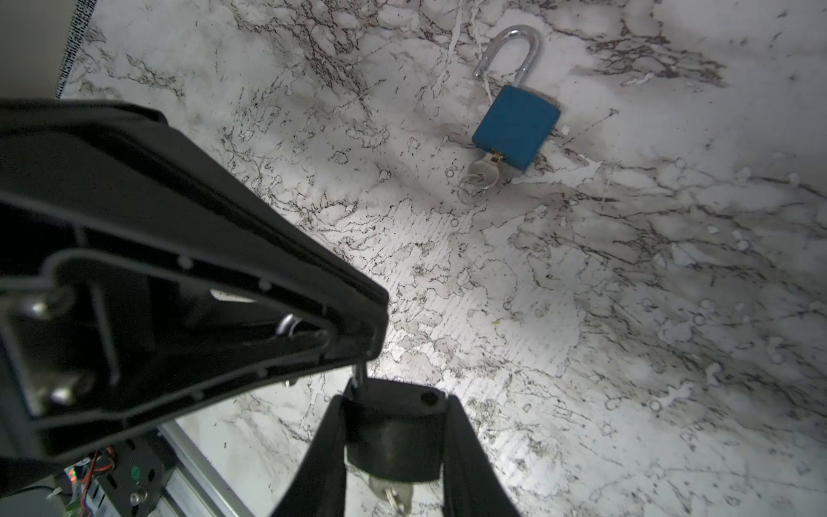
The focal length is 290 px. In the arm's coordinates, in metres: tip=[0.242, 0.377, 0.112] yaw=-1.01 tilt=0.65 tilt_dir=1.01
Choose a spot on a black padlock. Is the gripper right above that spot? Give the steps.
Black padlock: at (393, 438)
Where the gripper would land: (398, 413)
Gap right in the image ~ 0.003 m
Gap up in the image ~ -0.002 m
Image right, in the arm's axes = (cos(yaw), sin(yaw)) = (cos(-1.01), sin(-1.01)) = (0.532, -0.847)
Image up, in the arm's axes = (-sin(yaw), cos(yaw)) = (0.847, 0.532)
Move = gap right * image right + gap up * image up = 0.003 * (0.532, -0.847) + (-0.002) * (0.847, 0.532) = (0.000, -0.004) m
New position = tip + move = (0.242, 0.377) + (0.000, -0.004) = (0.242, 0.373) m
Length of the move = sqrt(0.000**2 + (-0.004)**2) = 0.004 m
Lined up (within 0.02 m)? 0.004 < 0.02, so yes
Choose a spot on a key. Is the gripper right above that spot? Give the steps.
Key: at (486, 172)
Where the gripper would land: (398, 413)
Gap right in the image ~ 0.029 m
Gap up in the image ~ 0.102 m
Image right, in the arm's axes = (cos(yaw), sin(yaw)) = (cos(-1.01), sin(-1.01)) = (0.532, -0.847)
Image up, in the arm's axes = (-sin(yaw), cos(yaw)) = (0.847, 0.532)
Move = gap right * image right + gap up * image up = 0.029 * (0.532, -0.847) + 0.102 * (0.847, 0.532) = (0.102, 0.030) m
New position = tip + move = (0.242, 0.377) + (0.102, 0.030) = (0.344, 0.407) m
Length of the move = sqrt(0.102**2 + 0.030**2) = 0.106 m
Lined up (within 0.02 m)? 0.106 >= 0.02, so no
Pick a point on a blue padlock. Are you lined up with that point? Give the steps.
Blue padlock: at (517, 127)
Where the gripper would land: (398, 413)
Gap right in the image ~ 0.047 m
Gap up in the image ~ 0.124 m
Image right, in the arm's axes = (cos(yaw), sin(yaw)) = (cos(-1.01), sin(-1.01)) = (0.532, -0.847)
Image up, in the arm's axes = (-sin(yaw), cos(yaw)) = (0.847, 0.532)
Move = gap right * image right + gap up * image up = 0.047 * (0.532, -0.847) + 0.124 * (0.847, 0.532) = (0.130, 0.026) m
New position = tip + move = (0.242, 0.377) + (0.130, 0.026) = (0.372, 0.403) m
Length of the move = sqrt(0.130**2 + 0.026**2) = 0.133 m
Lined up (within 0.02 m)? 0.133 >= 0.02, so no
